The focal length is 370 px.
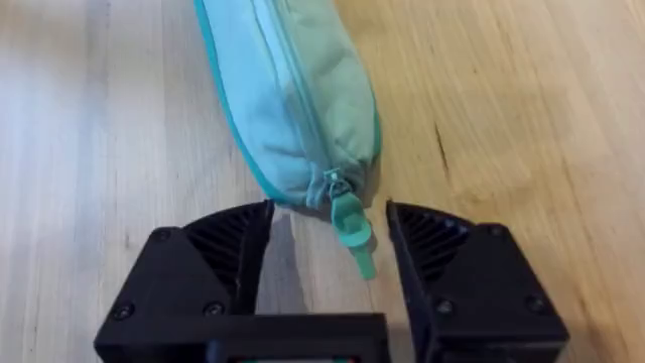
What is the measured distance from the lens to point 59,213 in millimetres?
256

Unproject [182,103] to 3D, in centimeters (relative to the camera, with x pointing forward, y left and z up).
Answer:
(26.7, 10.4, 5.3)

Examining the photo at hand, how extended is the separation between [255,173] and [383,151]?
0.266ft

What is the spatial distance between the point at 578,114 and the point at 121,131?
306 millimetres

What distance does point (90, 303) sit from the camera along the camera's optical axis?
0.769 ft

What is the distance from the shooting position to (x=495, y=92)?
235 millimetres

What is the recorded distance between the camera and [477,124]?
23.1cm

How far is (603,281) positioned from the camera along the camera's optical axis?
197 mm

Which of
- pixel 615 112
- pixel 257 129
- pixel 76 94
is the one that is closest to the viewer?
pixel 257 129

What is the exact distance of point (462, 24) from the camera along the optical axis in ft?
0.829

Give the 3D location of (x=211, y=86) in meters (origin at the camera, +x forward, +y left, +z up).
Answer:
(0.268, 0.084, 0.065)

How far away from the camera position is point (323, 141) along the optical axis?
0.564 feet

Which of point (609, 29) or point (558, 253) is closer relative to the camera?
point (558, 253)

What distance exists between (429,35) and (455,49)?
0.066 feet

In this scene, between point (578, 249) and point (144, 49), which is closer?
point (578, 249)

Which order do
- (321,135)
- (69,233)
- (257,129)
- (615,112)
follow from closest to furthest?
1. (321,135)
2. (257,129)
3. (615,112)
4. (69,233)

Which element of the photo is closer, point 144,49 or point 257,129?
point 257,129

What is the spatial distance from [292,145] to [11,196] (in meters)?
0.230

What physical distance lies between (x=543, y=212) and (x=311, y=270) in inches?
5.44

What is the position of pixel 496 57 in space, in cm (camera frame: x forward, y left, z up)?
(24.2, -11.1, 7.8)

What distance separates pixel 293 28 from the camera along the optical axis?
19.4 cm

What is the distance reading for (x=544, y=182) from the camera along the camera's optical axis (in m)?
0.215

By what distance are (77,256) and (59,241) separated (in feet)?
0.060
